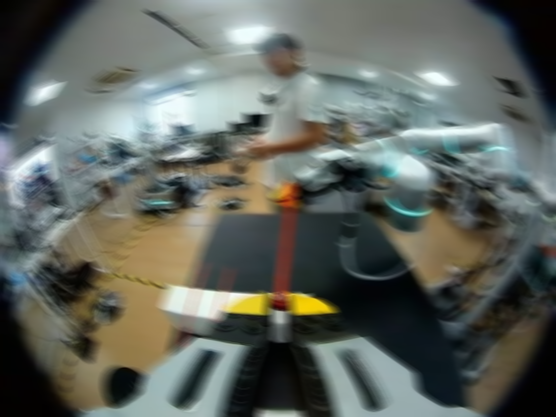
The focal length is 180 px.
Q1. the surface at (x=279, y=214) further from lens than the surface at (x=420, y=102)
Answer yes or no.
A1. No

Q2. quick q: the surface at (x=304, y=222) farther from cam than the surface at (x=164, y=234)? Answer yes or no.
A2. No

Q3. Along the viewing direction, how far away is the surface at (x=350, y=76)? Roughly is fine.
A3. 3.5 m

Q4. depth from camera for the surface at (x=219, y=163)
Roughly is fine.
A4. 4.1 m

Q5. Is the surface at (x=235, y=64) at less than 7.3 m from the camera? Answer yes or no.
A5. Yes

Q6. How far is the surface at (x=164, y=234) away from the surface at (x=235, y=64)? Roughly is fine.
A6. 3.8 m

